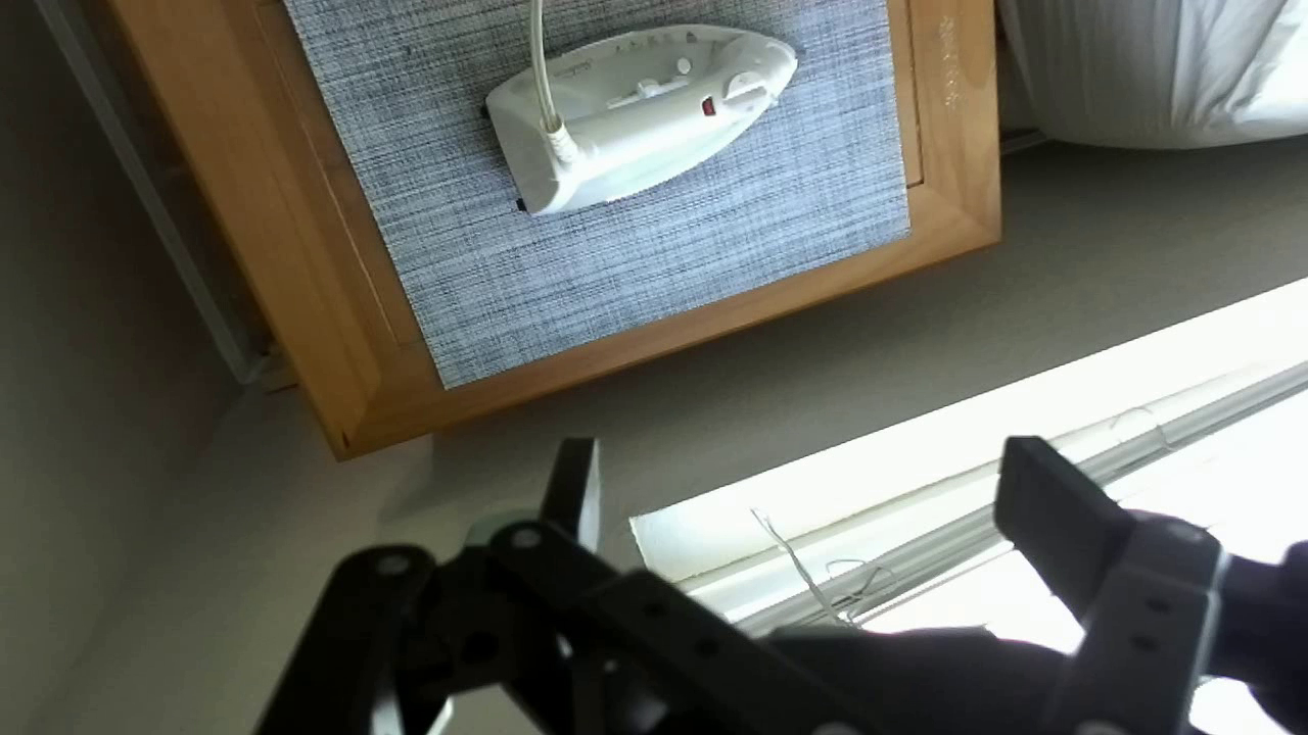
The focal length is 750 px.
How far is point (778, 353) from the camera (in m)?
0.74
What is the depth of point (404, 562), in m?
0.11
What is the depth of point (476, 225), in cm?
60.1
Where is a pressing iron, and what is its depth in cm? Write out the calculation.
Position in the image: (619, 113)
Opposite edges: (488, 99), (737, 137)
Apparent span = √((737 - 488)² + (137 - 99)²) = 252 px
Physical span ≈ 17.7 cm
Depth = focal length · physical span / apparent span = 750 · 17.7 / 252 = 52.7 cm
